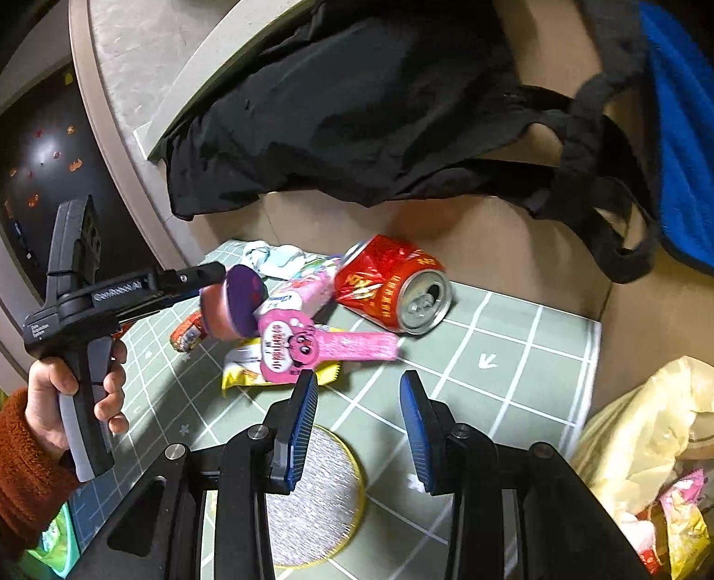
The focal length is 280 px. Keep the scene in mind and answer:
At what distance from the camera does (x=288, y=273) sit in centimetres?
34.7

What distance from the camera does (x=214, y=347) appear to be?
0.965ft

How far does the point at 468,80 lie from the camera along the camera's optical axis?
0.425 ft

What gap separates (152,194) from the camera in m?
0.627

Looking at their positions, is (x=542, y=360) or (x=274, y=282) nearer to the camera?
(x=542, y=360)

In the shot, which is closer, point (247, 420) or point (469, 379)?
point (469, 379)

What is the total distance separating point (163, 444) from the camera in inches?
7.92

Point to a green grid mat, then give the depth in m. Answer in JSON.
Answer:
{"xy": [511, 360], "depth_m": 0.181}

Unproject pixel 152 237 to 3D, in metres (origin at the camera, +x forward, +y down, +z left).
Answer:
(0.662, -0.161, 0.593)

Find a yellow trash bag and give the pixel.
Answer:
(650, 452)

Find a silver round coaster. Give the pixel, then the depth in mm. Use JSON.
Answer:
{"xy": [313, 494], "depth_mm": 148}

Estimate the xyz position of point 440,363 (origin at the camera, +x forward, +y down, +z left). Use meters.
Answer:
(0.202, 0.055, -0.063)

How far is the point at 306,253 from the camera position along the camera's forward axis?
1.286ft

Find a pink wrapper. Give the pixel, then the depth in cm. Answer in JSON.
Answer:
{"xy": [313, 346], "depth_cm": 19.1}

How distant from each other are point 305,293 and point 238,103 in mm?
239

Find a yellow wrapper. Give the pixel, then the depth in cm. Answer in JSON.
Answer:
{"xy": [248, 369], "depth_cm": 20.6}

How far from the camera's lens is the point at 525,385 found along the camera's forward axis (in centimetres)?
16.3

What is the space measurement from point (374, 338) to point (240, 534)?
0.543 ft

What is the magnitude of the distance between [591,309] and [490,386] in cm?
11.3

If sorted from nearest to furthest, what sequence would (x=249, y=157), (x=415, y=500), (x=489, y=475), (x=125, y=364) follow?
(x=489, y=475)
(x=415, y=500)
(x=249, y=157)
(x=125, y=364)

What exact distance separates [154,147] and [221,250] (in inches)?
13.93

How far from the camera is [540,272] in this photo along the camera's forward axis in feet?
0.640
